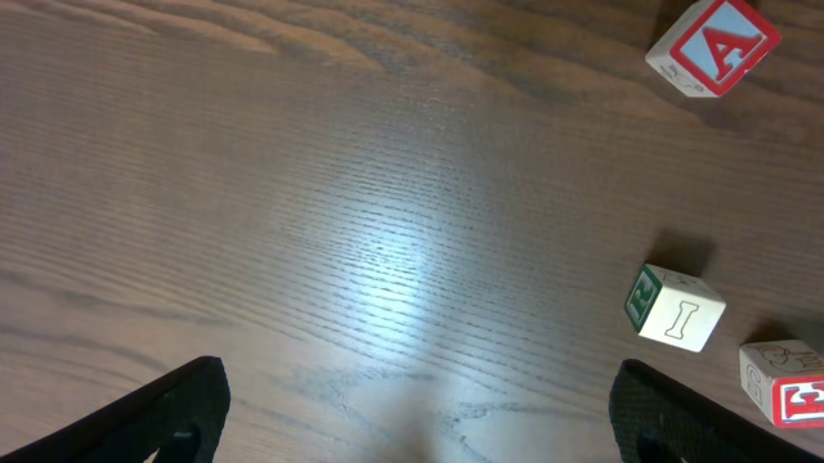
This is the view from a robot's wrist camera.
The gap between the jaw tips and the red-and-white block at (719, 39) is about 17.9cm.
Measured left/right from the fingertips, the cube at (674, 308) sits 12.6cm to the right.
Along the camera's viewing axis, the cube at (674, 308) is 20.0cm out.
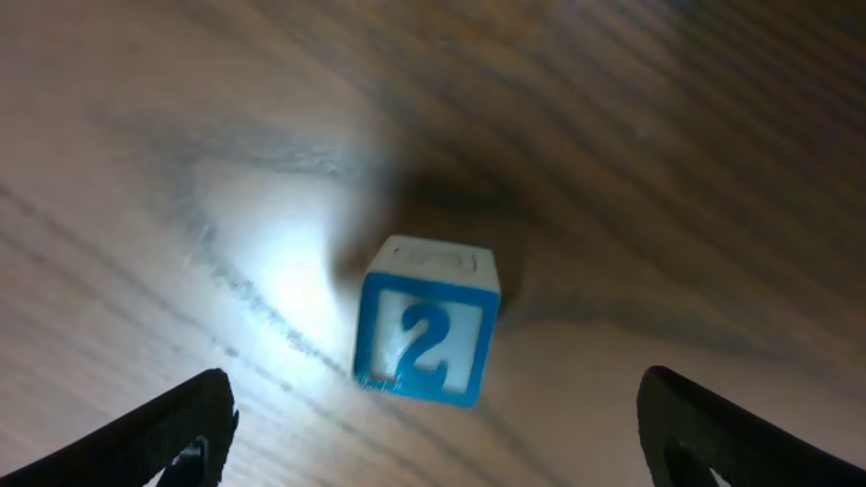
The gap between the jaw tips and the cube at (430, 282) is about 2.6cm.
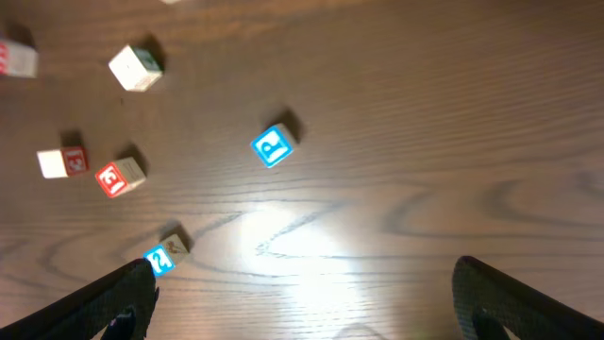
The gap between the jaw tips and the blue block at (162, 263) is about 28.8cm.
